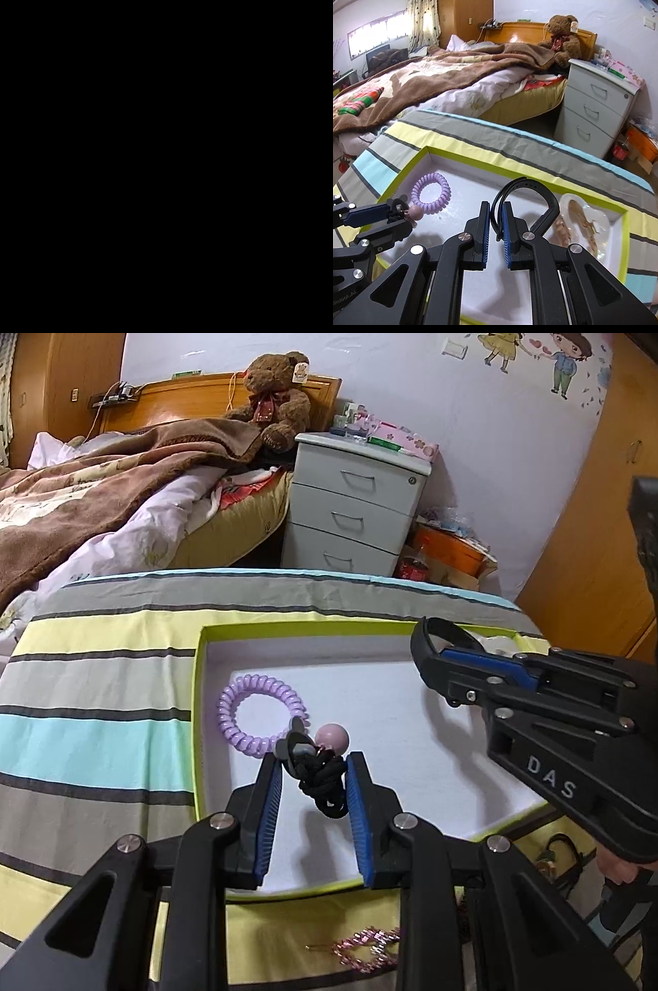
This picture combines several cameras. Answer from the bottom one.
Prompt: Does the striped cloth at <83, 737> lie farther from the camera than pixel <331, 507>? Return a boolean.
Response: false

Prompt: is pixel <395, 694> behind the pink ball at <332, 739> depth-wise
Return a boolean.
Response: true

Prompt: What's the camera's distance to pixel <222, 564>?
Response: 74.8 cm

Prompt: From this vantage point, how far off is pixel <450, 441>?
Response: 96.0 cm

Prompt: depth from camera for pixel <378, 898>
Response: 12.1 cm

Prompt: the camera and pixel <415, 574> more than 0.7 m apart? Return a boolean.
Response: true

